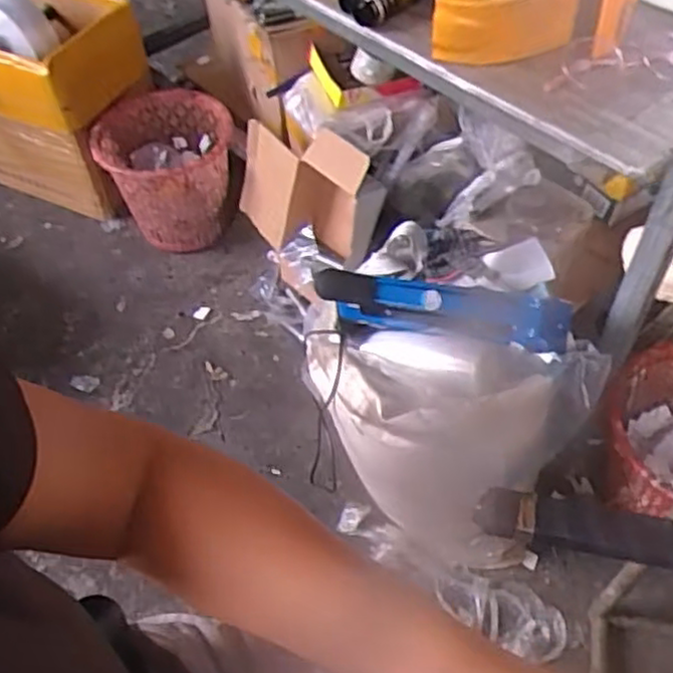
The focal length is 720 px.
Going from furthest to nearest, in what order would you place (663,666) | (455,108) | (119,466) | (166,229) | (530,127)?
(166,229)
(455,108)
(663,666)
(530,127)
(119,466)

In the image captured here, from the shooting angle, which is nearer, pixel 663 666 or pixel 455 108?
pixel 663 666

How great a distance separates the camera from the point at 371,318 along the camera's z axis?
0.953 m

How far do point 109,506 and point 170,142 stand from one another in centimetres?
129.9

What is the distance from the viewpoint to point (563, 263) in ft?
3.855

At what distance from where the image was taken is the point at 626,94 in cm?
57.0

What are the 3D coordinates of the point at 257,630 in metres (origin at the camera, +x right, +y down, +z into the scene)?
(-0.041, 0.153, 0.373)

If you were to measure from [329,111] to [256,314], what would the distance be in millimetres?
420

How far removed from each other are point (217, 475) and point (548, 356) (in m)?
0.574

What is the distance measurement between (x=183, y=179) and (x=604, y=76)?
97.6 cm

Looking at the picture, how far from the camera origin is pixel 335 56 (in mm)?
1324

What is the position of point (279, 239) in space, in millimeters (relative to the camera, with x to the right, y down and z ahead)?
(-112, -190, 1406)

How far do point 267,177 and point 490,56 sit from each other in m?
0.804

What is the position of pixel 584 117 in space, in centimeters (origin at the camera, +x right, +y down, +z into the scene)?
(18.7, -16.6, 54.0)

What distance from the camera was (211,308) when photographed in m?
1.469

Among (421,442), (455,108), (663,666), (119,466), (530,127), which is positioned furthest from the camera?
(455,108)

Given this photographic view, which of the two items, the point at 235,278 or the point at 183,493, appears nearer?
the point at 183,493

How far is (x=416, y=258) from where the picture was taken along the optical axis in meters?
1.004

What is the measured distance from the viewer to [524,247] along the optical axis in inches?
37.24

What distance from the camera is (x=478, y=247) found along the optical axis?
995 mm

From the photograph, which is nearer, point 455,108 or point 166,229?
point 455,108

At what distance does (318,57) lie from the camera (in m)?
1.335

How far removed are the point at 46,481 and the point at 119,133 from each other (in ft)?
4.257
